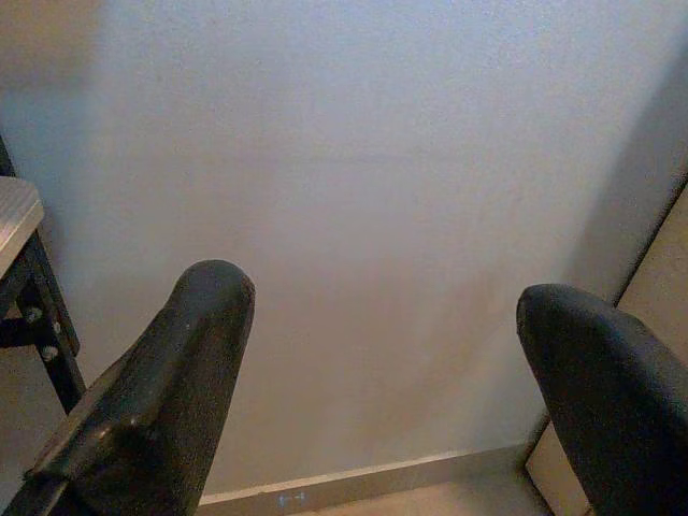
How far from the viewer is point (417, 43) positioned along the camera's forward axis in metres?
0.400

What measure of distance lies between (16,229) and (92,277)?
16.8 cm

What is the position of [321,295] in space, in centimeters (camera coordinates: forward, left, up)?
(54.1, 3.2, -4.7)

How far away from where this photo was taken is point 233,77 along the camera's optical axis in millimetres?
376

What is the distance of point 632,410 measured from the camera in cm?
6.5

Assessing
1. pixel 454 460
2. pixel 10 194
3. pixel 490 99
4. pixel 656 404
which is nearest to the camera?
pixel 656 404

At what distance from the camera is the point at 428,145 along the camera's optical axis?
461 mm

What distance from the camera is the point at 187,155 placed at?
1.327 feet

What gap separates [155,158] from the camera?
399 mm

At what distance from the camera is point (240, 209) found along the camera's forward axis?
1.470 ft

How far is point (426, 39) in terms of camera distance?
39.9 centimetres

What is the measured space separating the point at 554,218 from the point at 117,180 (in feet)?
1.665

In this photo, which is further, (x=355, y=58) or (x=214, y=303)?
(x=355, y=58)

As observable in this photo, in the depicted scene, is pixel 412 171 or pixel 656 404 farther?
pixel 412 171

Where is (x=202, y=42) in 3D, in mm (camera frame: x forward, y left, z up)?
(355, 118, 175)

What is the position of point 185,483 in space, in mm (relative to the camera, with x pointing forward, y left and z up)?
(68, 25, -36)

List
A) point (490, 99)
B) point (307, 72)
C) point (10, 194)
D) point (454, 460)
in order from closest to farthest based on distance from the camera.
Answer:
point (10, 194) → point (307, 72) → point (490, 99) → point (454, 460)

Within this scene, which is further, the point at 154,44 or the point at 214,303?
the point at 154,44

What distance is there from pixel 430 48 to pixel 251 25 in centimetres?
16.3

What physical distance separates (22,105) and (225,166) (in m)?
0.163

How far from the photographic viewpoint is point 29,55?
1.081 feet

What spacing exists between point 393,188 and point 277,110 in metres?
0.152

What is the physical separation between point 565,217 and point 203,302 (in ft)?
1.921
